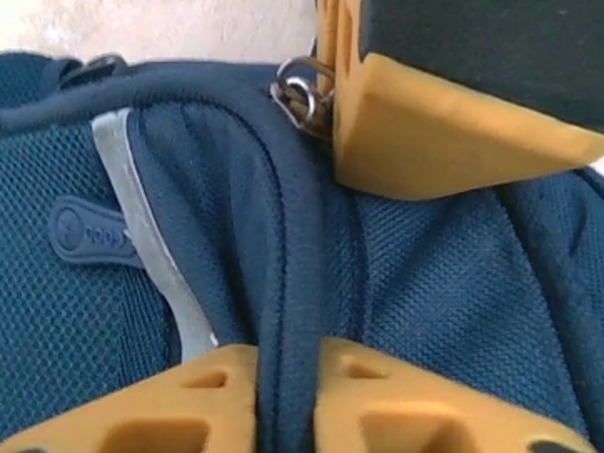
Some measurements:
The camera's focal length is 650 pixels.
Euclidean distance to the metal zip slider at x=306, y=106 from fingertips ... 1.6in
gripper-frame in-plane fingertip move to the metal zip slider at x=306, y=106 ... 0.2in right and 1.1in up
